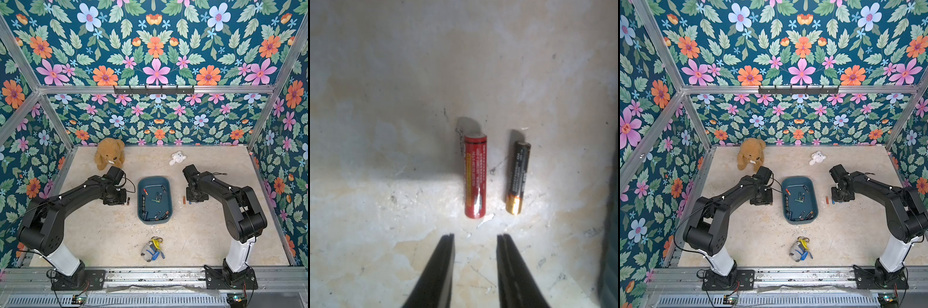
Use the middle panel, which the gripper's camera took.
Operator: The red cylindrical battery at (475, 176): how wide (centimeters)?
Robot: 1.3 centimeters
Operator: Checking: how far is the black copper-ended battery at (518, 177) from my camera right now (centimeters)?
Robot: 11.9 centimeters.
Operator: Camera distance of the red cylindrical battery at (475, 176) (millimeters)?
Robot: I'd say 113 millimeters.
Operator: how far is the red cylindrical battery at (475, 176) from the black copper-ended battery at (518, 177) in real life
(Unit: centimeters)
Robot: It's about 2.6 centimeters.
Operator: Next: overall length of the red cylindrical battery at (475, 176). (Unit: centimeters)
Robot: 4.7 centimeters or so.
